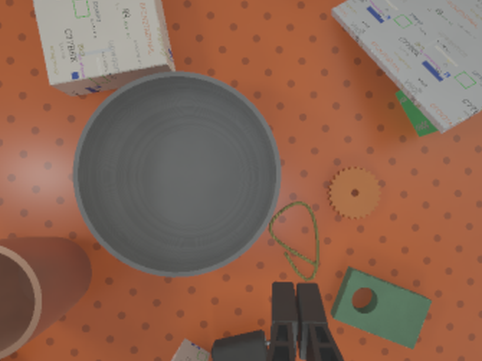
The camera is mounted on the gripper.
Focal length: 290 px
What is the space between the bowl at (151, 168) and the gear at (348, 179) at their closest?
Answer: 53 mm.
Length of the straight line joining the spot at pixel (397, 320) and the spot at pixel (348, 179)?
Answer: 133 mm.
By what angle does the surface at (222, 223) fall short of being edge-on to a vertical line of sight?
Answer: 60°.
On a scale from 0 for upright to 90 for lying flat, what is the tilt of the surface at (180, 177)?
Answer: 90°.
